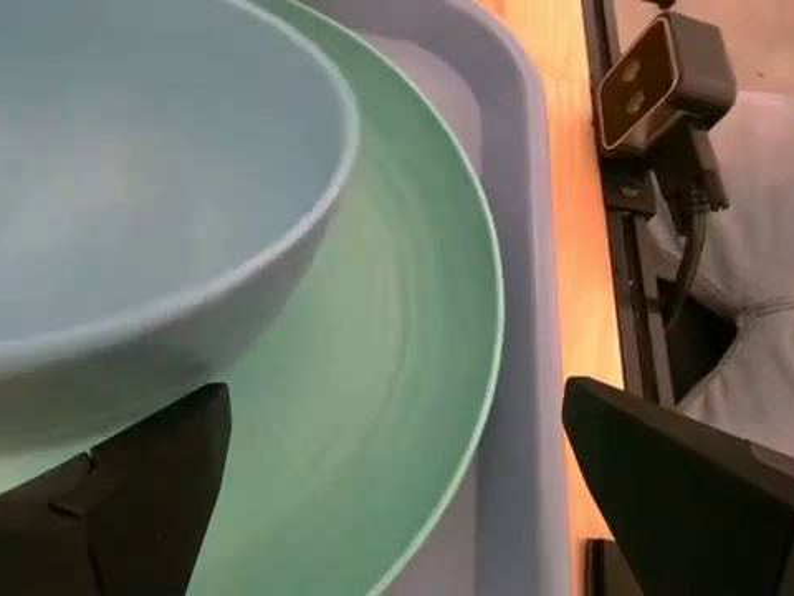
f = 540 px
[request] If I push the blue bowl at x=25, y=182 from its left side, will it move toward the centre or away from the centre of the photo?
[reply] toward the centre
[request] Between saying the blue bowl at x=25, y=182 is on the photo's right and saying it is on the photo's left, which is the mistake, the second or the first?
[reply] the first
